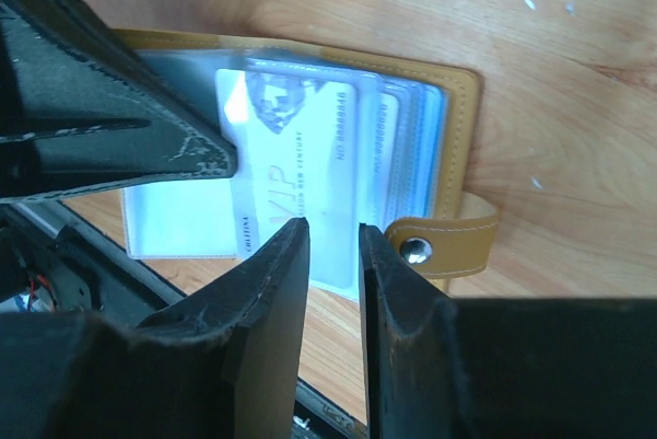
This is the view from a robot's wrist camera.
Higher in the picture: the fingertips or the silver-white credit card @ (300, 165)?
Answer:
the silver-white credit card @ (300, 165)
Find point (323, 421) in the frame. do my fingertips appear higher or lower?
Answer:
higher
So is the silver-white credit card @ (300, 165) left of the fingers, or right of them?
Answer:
left
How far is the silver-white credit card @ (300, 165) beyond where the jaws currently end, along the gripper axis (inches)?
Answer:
1.3
